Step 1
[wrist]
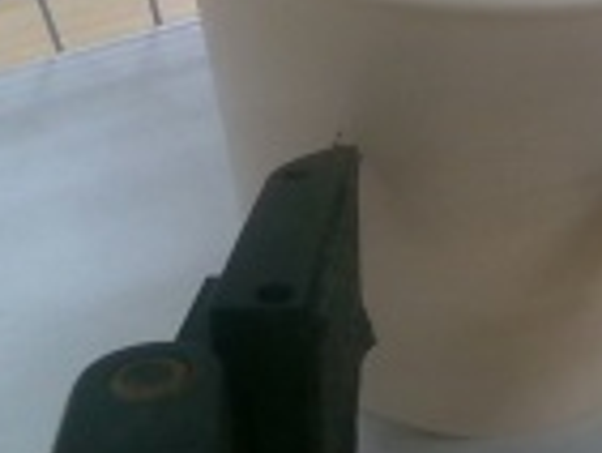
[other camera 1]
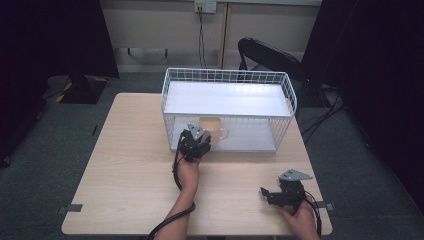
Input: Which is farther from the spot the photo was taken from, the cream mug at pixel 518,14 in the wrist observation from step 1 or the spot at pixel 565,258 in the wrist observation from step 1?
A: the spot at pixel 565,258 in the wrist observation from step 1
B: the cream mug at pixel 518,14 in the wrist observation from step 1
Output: A
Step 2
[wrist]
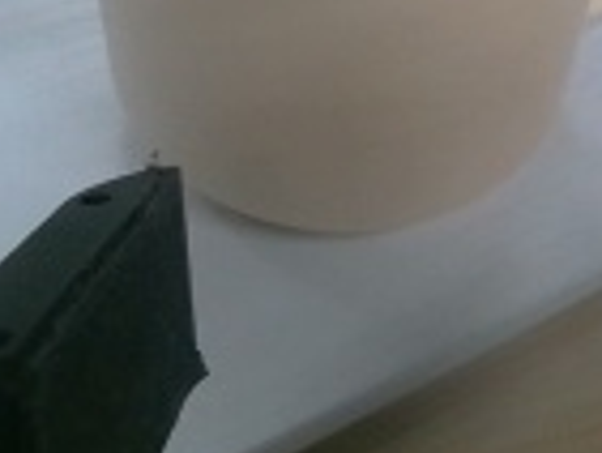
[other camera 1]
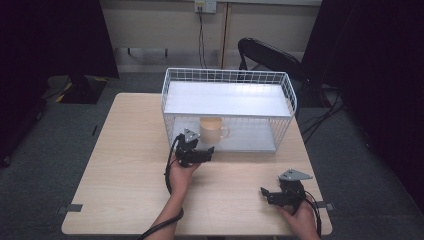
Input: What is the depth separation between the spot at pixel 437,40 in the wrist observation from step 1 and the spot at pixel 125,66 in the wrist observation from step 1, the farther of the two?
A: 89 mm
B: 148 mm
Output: B
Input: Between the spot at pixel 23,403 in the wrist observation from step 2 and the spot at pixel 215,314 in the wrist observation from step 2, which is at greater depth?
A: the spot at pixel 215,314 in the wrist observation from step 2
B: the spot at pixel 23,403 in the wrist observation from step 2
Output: A
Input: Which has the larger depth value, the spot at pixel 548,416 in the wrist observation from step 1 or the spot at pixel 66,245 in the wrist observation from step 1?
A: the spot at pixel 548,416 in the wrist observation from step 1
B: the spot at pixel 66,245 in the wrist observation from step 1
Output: B
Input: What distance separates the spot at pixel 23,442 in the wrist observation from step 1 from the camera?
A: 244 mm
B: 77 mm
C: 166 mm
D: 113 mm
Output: C
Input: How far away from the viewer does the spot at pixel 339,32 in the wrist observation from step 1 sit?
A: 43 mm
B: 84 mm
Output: B
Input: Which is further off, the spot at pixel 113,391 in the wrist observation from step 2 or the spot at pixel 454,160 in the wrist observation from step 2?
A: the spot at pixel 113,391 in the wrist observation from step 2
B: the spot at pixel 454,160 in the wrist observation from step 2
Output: B
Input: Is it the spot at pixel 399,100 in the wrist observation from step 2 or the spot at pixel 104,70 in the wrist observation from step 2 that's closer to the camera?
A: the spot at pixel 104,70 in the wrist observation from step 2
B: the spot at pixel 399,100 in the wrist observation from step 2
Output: B
